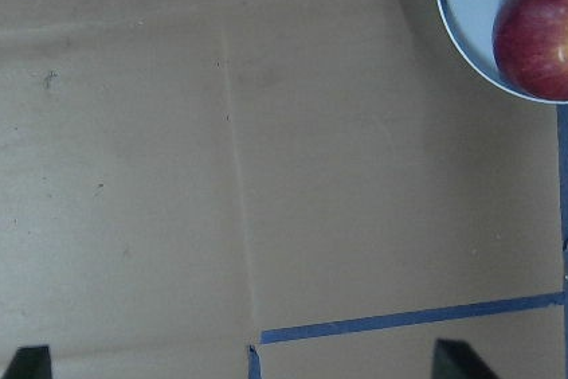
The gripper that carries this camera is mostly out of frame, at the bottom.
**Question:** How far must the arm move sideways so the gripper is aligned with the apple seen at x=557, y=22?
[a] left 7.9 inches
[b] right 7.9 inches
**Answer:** [b] right 7.9 inches

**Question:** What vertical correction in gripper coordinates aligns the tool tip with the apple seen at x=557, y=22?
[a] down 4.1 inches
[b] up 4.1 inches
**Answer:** [b] up 4.1 inches

